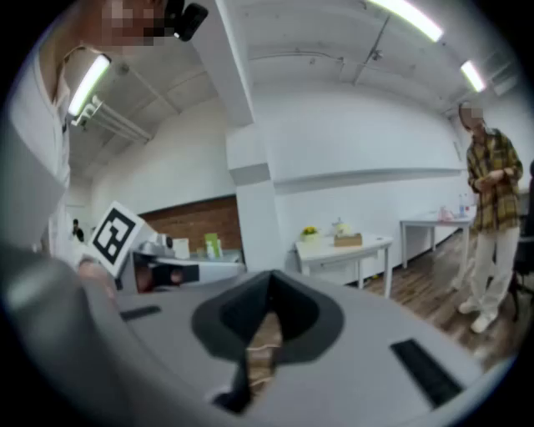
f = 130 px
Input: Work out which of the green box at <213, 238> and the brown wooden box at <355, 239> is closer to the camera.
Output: the brown wooden box
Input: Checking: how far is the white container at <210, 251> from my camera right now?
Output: around 116.7 cm
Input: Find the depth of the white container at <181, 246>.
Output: around 121.4 cm
